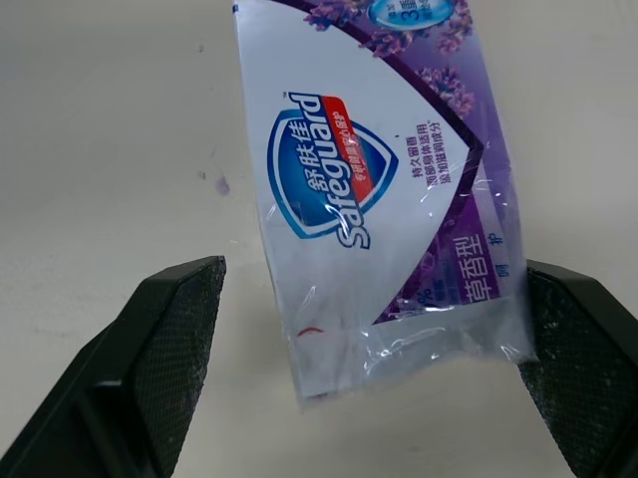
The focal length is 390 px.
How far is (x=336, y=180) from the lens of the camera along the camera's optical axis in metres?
0.091

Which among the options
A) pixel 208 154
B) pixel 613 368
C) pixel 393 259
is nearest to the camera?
pixel 613 368

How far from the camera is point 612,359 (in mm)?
61

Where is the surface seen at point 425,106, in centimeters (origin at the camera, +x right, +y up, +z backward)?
(2.6, 3.3, -9.6)

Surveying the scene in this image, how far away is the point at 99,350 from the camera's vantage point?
61 millimetres

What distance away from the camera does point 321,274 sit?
0.087 meters

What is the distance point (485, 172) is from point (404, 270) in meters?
0.030

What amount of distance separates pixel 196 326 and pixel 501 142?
0.265ft

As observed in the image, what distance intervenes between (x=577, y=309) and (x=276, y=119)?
75 mm

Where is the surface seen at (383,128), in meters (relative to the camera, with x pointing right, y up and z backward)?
(0.015, 0.027, -0.095)

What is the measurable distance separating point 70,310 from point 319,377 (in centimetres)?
8.2

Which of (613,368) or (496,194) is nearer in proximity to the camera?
(613,368)

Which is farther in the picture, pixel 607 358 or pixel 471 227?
pixel 471 227

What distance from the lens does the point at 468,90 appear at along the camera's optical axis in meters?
0.096

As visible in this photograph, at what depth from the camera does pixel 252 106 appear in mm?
96

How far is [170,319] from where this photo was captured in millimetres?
68

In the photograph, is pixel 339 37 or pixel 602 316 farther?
pixel 339 37

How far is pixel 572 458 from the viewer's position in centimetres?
7.1

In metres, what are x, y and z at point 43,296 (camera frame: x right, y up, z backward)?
(-0.083, -0.017, -0.116)

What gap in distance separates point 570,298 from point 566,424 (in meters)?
0.024

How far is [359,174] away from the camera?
9.2cm

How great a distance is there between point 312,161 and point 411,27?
4.5 centimetres

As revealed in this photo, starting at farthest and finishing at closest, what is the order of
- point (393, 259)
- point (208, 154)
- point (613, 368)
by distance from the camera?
1. point (208, 154)
2. point (393, 259)
3. point (613, 368)
